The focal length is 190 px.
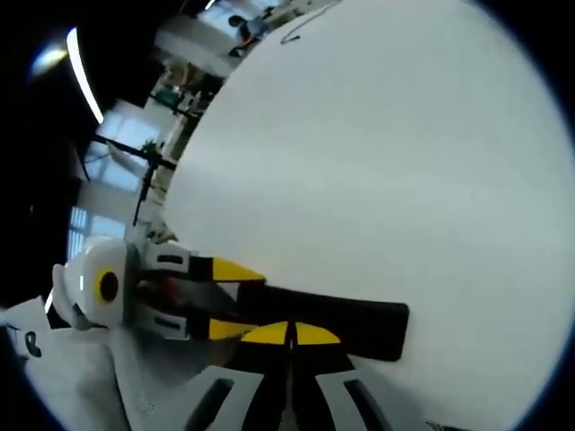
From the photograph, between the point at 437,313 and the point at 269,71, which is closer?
the point at 437,313

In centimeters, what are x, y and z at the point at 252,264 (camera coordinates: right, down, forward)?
(-3.8, 3.7, 19.9)

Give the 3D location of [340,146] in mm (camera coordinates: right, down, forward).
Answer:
(48, -78, 163)

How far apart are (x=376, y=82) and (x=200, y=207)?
352mm

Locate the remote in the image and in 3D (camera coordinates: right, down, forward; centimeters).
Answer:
(345, 312), at (3.8, 5.5, 11.4)

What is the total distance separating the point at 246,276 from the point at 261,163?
0.482ft

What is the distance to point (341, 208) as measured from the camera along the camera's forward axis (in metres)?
0.15

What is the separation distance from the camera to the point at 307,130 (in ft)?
0.65

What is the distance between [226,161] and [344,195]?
0.25m

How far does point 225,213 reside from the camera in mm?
265

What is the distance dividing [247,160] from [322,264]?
198 millimetres

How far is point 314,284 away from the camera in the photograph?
146 millimetres

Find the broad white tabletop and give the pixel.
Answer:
(377, 153)

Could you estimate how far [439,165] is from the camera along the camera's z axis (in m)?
0.10

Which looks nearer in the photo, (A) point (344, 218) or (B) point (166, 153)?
(A) point (344, 218)

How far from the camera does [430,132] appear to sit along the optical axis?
10.6 centimetres

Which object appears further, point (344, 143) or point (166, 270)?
point (344, 143)

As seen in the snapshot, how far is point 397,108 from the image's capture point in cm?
12.9

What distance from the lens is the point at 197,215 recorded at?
1.125 feet
